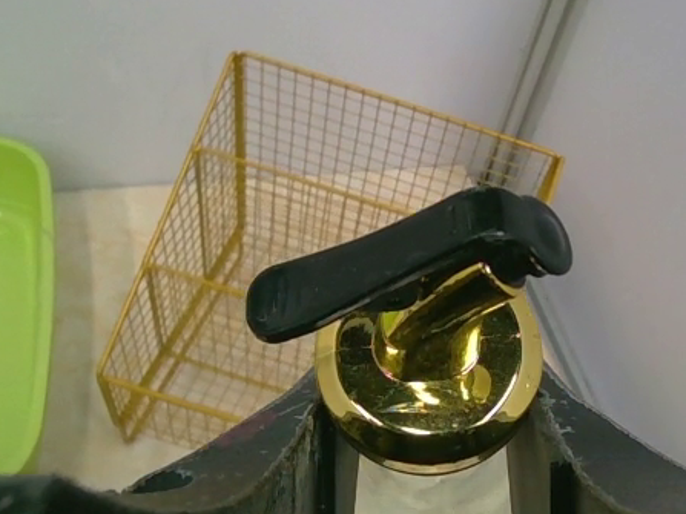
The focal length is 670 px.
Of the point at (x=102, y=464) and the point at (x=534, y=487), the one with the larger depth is the point at (x=102, y=464).
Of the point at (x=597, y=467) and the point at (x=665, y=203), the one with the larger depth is the point at (x=665, y=203).
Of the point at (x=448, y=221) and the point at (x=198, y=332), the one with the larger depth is the point at (x=198, y=332).
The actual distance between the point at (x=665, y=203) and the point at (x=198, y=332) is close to 16.8 inches.
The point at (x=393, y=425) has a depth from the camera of 3.9 inches.
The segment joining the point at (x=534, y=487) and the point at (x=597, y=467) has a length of 0.8 inches.
